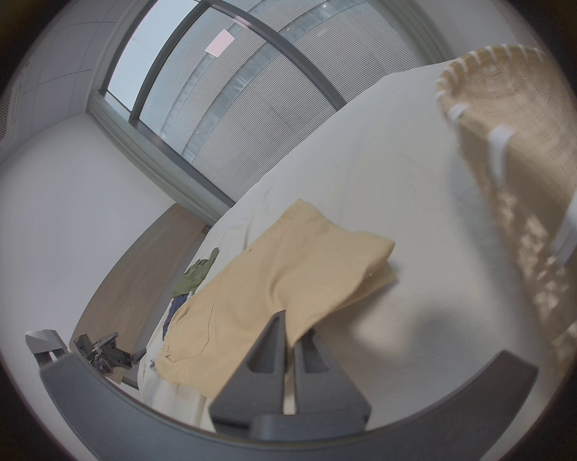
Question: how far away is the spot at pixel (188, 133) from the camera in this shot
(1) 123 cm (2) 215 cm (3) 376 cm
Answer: 1

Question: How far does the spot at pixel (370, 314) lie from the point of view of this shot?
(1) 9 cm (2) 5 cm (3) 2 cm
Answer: 1

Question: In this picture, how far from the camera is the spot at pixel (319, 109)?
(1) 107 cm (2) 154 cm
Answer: 1

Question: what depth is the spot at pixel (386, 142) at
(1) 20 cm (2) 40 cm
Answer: 1

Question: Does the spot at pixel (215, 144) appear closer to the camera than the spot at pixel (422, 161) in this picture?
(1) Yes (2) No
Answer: 2

